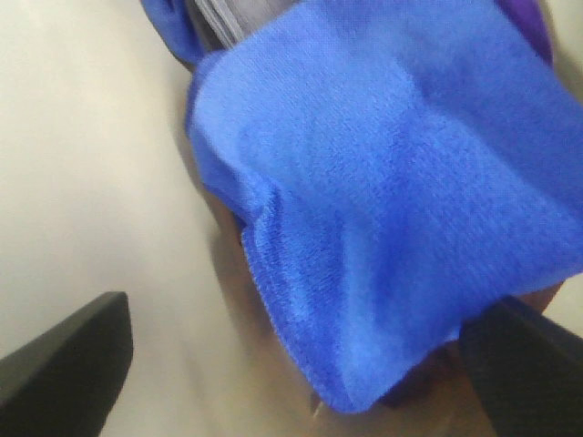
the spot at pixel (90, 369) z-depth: 10 cm
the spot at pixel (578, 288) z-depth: 24 cm
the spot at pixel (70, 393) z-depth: 9 cm
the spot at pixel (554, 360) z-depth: 8 cm
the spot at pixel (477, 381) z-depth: 11 cm
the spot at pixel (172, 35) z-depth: 24 cm
